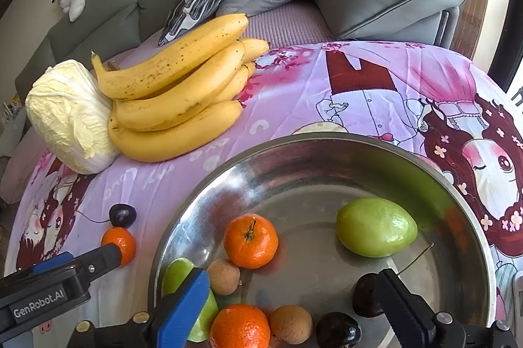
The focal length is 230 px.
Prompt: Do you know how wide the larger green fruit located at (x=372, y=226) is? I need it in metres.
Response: 0.037 metres

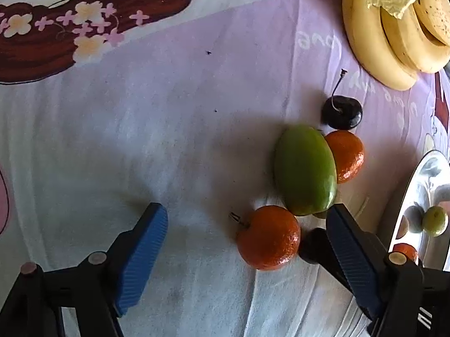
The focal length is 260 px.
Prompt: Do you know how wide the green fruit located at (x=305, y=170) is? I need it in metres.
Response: 0.035 metres

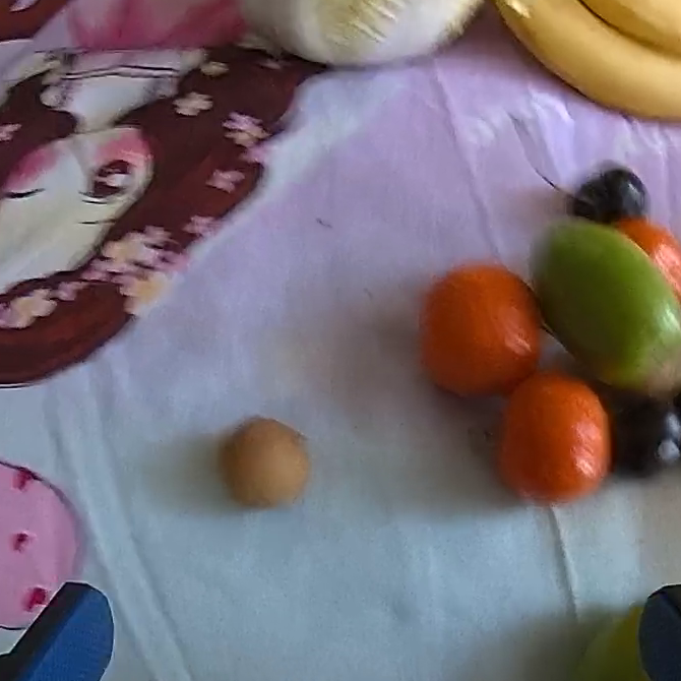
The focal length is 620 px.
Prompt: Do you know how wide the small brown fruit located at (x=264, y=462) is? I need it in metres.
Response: 0.025 metres

